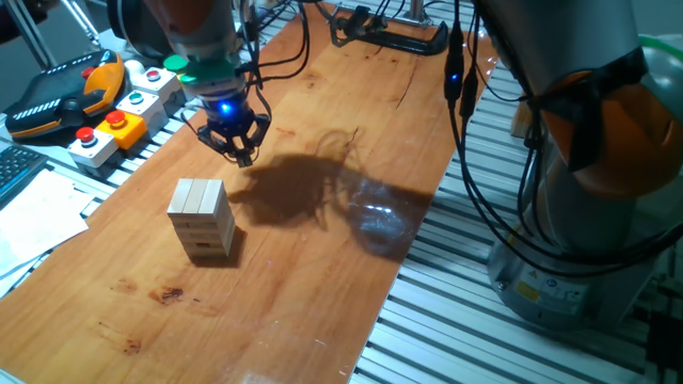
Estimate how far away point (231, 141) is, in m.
0.889
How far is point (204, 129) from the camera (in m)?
0.879
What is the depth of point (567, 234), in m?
0.662
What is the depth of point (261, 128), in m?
0.888
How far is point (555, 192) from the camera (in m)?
0.679
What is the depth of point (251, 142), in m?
0.913
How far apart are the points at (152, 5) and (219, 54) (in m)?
0.113
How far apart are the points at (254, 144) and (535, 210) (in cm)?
49.9
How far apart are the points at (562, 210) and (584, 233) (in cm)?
3.9
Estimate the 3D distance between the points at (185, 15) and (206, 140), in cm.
25.9
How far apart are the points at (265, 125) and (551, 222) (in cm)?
50.1
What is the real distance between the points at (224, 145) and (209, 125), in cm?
6.0
